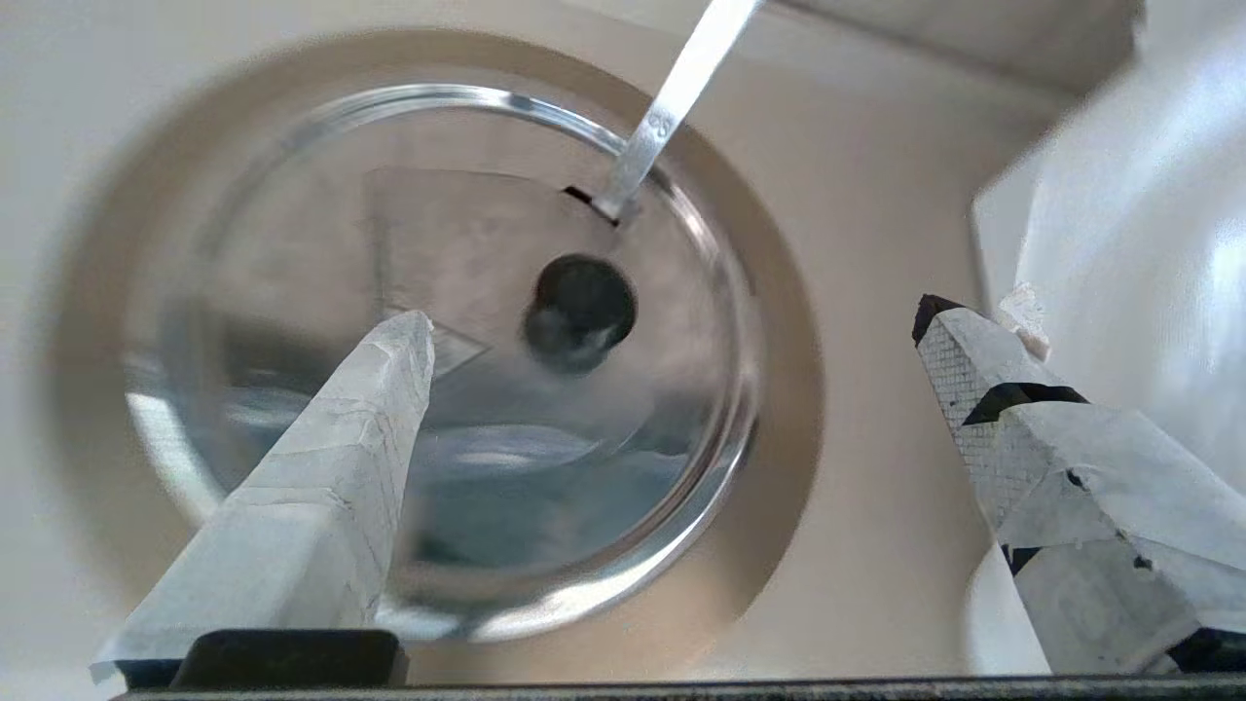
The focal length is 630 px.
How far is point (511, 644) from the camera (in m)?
0.226
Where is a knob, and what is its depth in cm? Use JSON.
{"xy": [582, 311], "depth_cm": 25.6}
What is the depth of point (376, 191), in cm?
27.5
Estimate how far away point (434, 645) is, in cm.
22.0
